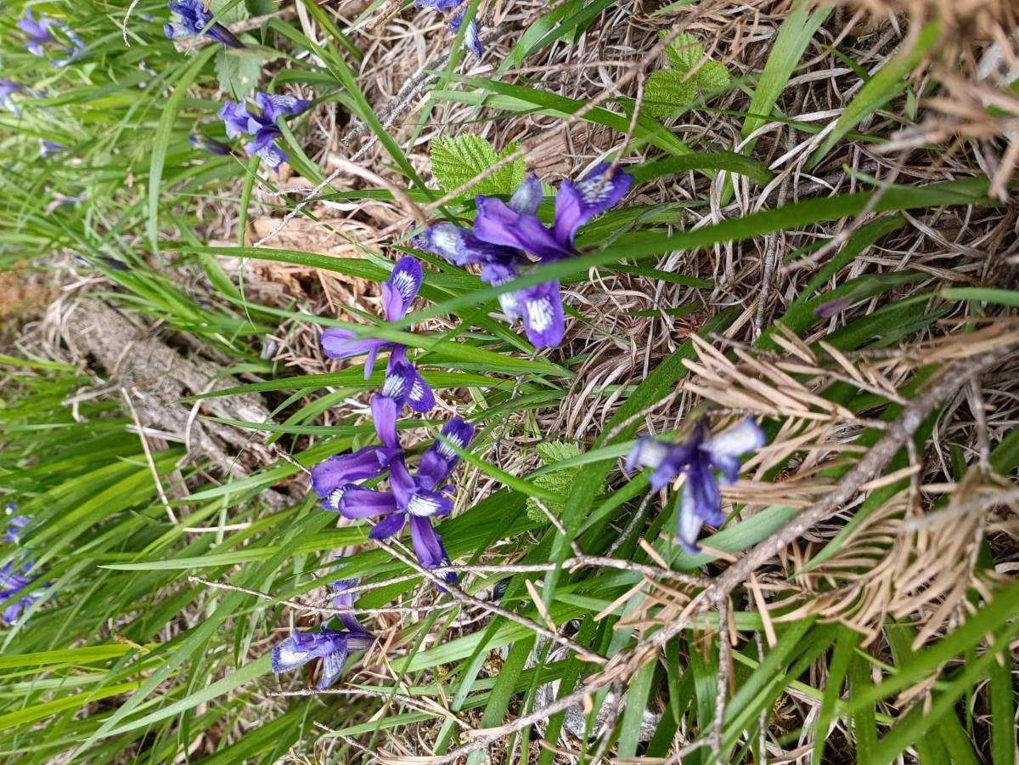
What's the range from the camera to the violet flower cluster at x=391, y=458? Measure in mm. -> 301
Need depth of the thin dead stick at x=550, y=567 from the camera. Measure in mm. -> 239
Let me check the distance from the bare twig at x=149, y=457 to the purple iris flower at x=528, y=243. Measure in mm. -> 300
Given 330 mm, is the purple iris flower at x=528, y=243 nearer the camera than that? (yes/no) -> yes
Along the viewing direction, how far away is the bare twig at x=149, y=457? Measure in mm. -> 460
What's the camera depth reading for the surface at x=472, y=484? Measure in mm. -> 364
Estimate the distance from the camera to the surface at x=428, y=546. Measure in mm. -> 287
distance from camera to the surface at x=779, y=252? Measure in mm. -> 289
